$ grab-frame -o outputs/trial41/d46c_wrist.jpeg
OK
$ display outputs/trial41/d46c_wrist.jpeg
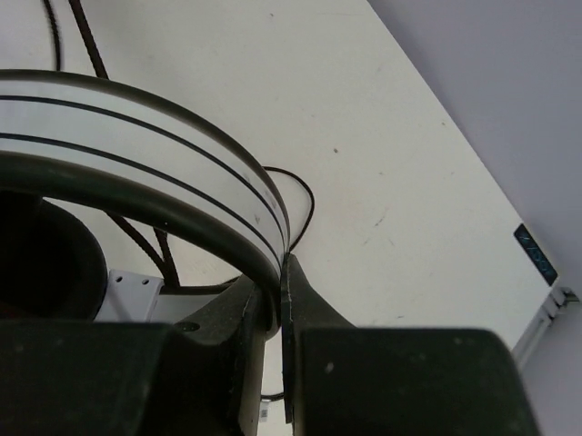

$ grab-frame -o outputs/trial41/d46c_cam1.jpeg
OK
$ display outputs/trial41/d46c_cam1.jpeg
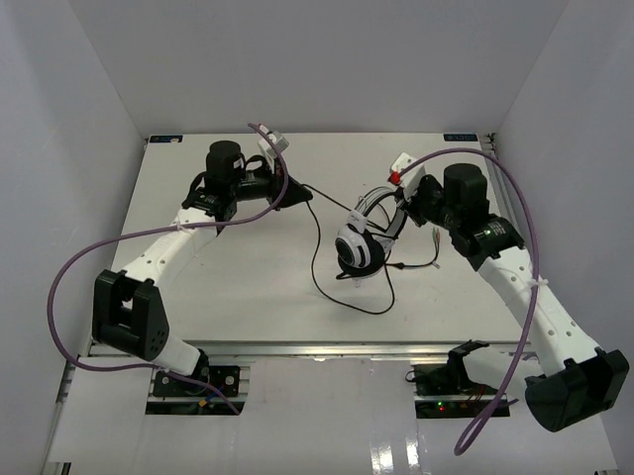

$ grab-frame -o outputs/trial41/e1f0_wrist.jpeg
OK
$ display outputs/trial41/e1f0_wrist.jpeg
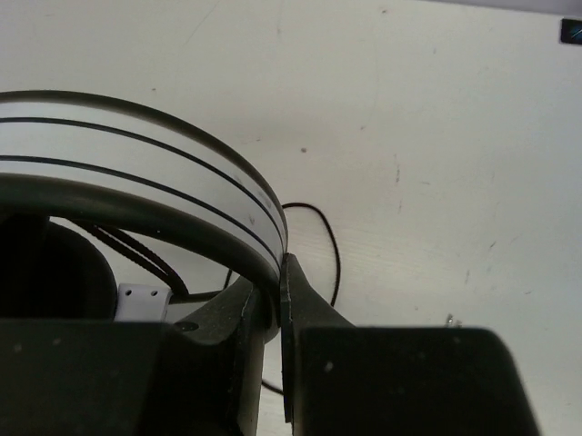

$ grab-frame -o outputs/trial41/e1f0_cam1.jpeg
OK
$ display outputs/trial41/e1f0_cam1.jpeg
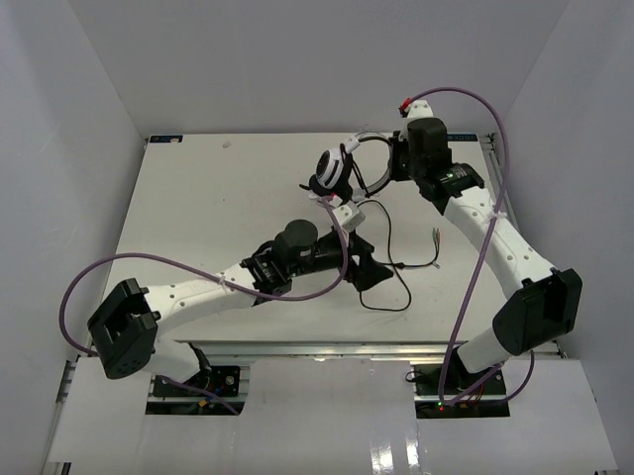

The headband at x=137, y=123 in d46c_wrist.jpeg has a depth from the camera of 8.7 cm.
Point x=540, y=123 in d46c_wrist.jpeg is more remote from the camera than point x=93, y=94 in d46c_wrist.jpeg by 39.2 cm.
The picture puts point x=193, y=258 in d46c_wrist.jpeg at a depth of 38.0 cm.
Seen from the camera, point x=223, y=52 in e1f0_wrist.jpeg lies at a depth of 44.6 cm.
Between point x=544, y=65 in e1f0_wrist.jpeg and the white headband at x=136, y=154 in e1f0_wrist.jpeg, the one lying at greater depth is point x=544, y=65 in e1f0_wrist.jpeg.
